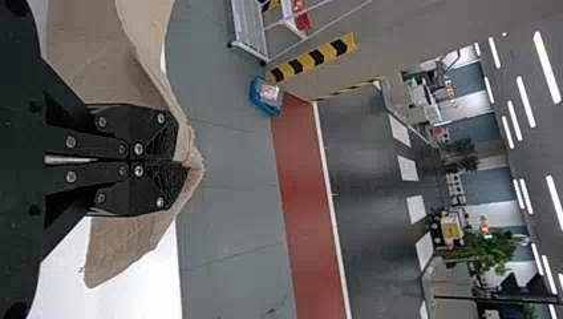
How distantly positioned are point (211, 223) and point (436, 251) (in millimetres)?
7398

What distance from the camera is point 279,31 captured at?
239.4 centimetres

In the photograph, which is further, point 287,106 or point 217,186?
point 287,106

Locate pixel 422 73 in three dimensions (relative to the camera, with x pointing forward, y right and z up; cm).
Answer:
(868.8, 415.3, 256.1)

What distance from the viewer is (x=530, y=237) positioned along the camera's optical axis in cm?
1074.6

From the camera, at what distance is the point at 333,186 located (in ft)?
10.344

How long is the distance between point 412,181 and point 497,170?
26.543ft

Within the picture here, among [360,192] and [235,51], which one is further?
[360,192]

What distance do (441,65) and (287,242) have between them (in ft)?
31.870

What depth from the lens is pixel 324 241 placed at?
2708mm

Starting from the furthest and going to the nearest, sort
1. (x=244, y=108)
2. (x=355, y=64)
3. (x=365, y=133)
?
1. (x=365, y=133)
2. (x=355, y=64)
3. (x=244, y=108)

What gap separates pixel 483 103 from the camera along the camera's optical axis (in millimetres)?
11402

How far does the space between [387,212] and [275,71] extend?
3211 mm

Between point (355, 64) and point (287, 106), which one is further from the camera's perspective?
point (287, 106)

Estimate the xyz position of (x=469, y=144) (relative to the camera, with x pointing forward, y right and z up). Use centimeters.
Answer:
(1257.2, 806.2, 61.9)

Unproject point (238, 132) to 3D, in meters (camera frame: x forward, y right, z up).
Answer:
(2.016, -0.331, 0.182)

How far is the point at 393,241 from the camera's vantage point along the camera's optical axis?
4.579 m

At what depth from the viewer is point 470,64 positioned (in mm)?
11663

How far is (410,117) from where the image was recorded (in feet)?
25.570

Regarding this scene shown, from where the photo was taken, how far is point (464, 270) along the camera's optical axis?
8262 millimetres

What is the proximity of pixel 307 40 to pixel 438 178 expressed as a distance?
35.920ft

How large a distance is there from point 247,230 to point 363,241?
6.886 ft

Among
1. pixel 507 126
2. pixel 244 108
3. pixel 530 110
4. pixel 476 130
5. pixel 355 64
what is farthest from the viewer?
pixel 476 130
